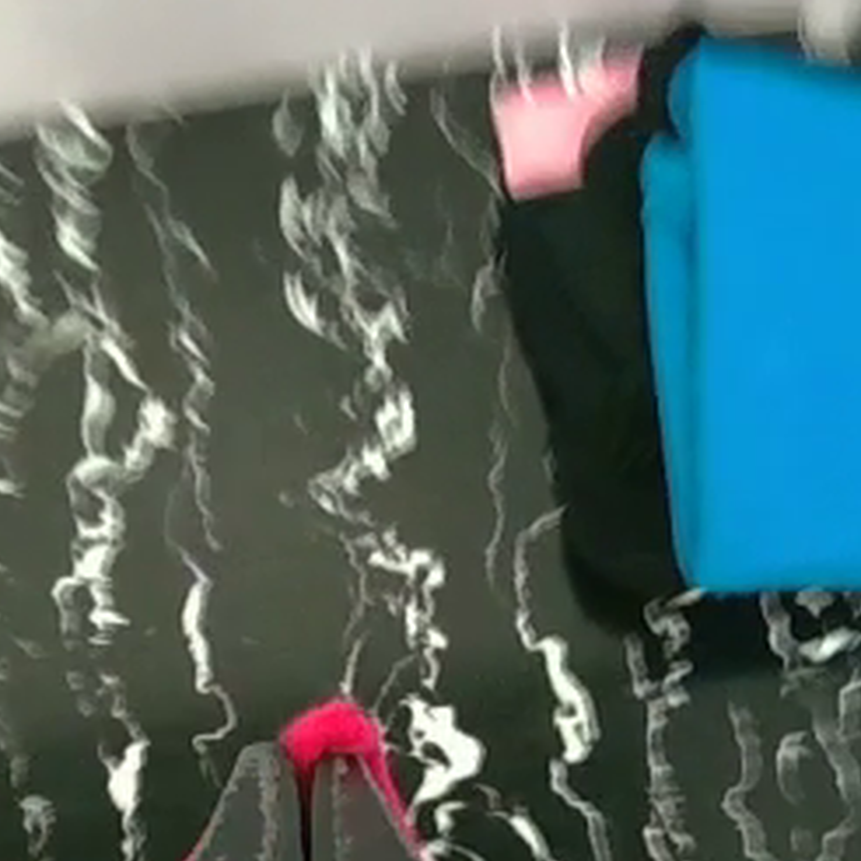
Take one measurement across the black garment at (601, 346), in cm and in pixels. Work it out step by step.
True size ≈ 20.9 cm
Endpoints: (563, 535), (667, 31)
Size in the image = √((667 − 563)² + (535 − 31)²) = 515 px
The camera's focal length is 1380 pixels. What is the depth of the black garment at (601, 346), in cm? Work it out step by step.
Distance = focal length × true size ÷ size in the image = 1380 × 20.9 ÷ 515 = 56.0 cm
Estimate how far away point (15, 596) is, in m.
0.57
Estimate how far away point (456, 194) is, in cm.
64.8
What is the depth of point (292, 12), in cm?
64.6
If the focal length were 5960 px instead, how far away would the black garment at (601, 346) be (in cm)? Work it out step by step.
Distance = focal length × true size ÷ size in the image = 5960 × 20.9 ÷ 515 = 241.9 cm
